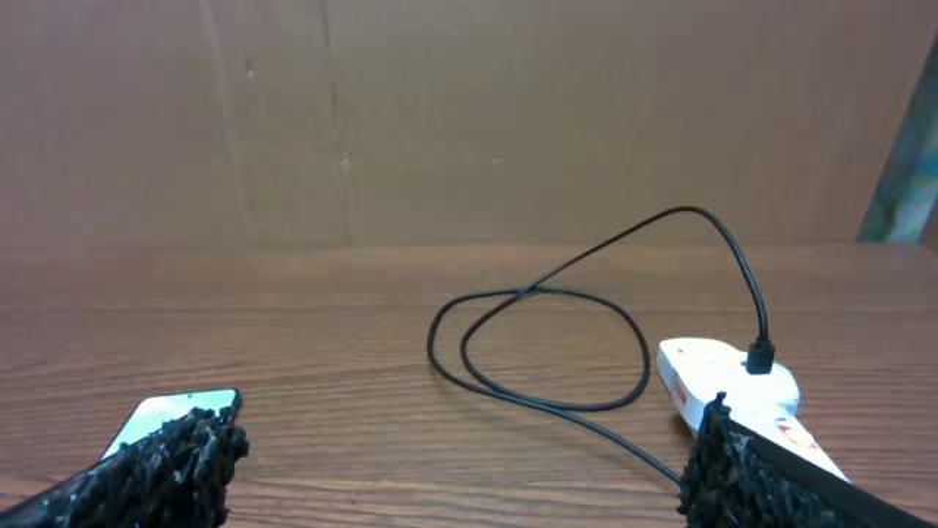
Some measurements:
> Which direction and how far sideways to align the fingertips with the phone at pixel x=167, y=408?
22.5cm left
> What is the projected distance from the fingertips to the phone at pixel x=167, y=408 along the approach direction?
20.4cm
